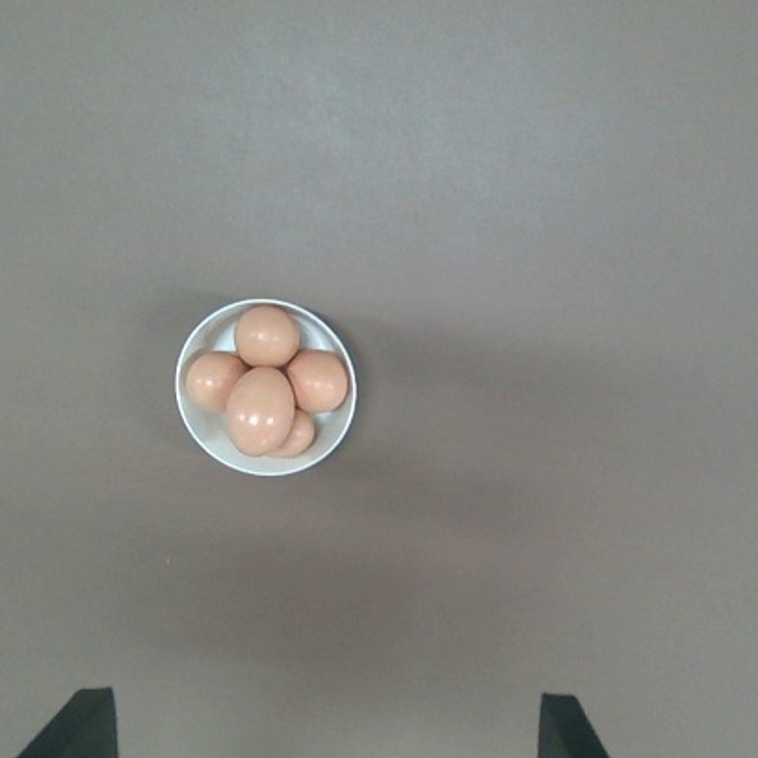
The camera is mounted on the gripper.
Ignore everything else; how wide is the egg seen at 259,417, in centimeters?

4.2 cm.

